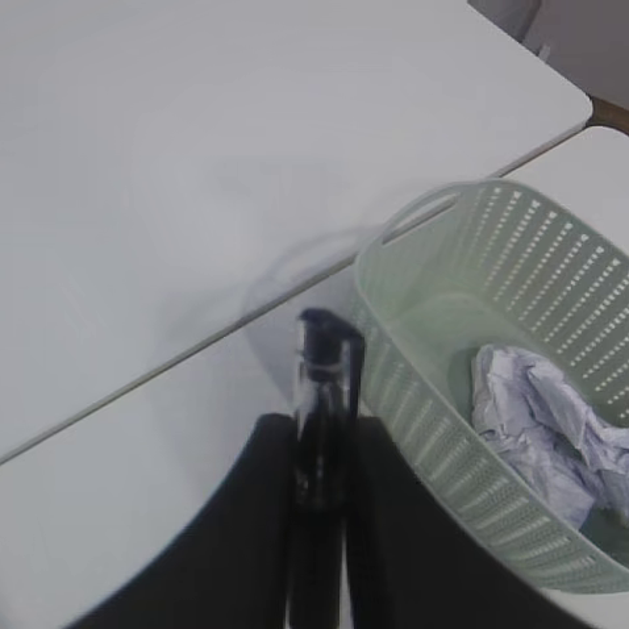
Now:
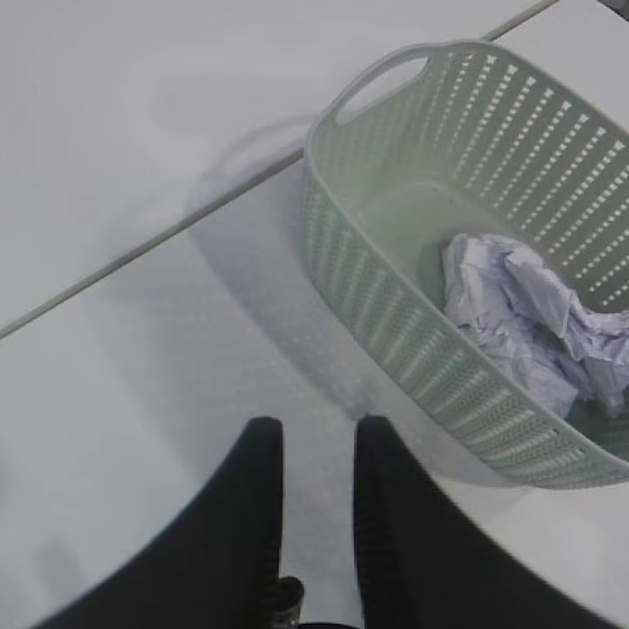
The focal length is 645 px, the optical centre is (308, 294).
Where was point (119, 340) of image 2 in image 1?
[178, 426]
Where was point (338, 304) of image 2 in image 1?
[375, 405]
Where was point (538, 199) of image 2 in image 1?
[560, 316]
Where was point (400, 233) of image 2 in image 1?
[433, 340]
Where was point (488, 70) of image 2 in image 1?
[514, 203]
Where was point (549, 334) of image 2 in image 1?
[568, 444]
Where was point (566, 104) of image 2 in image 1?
[584, 237]
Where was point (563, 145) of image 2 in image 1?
[582, 271]
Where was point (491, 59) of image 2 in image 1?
[517, 195]
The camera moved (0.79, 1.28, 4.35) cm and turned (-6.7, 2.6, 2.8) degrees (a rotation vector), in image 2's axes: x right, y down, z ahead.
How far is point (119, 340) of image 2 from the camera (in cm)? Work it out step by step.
Same point in image 1: (178, 426)
Lens distortion: small
Corrected for the turn = (178, 426) rotated by (6.7, -2.6, -2.8) degrees = (155, 357)
Disparity in x = 155 - 119 = 36 px
Pixels from centre = 155 - 308 = -153 px
Depth = (focal length · move right - pixels from centre · move ahead) / disparity = (645 · 0.79 - (-153) · 4.35) / 36 = (509.55 - (-665.55)) / 36 = 1175.1 / 36 = 32.6 cm
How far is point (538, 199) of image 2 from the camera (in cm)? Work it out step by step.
Same point in image 1: (560, 316)
Lens distortion: small
Corrected for the turn = (560, 316) rotated by (6.7, -2.6, -2.8) degrees = (527, 229)
Disparity in y = 229 - 199 = 30 px
Pixels from centre = 229 - 294 = -65 px
Depth = (focal length · move down - pixels from centre · move ahead) / disparity = (645 · 1.28 - (-65) · 4.35) / 30 = (825.6 - (-282.75)) / 30 = 1108.35 / 30 = 36.9 cm
